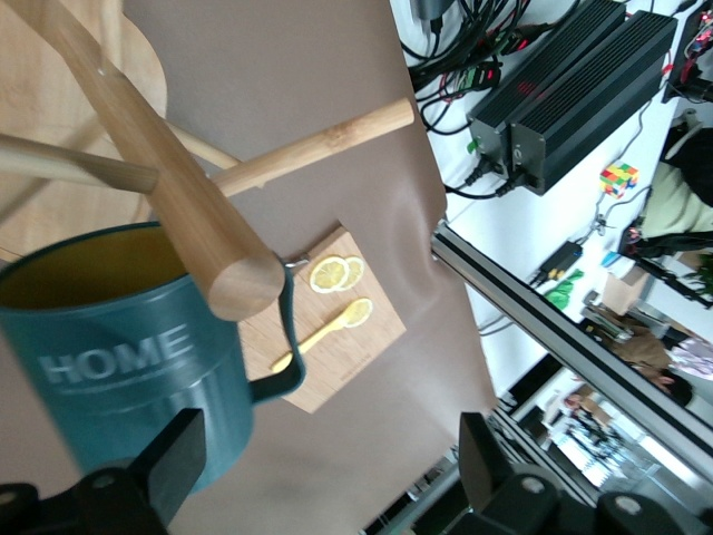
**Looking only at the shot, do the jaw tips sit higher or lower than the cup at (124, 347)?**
lower

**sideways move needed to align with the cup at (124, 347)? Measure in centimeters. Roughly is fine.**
left 7cm

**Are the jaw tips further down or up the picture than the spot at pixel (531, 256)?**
down

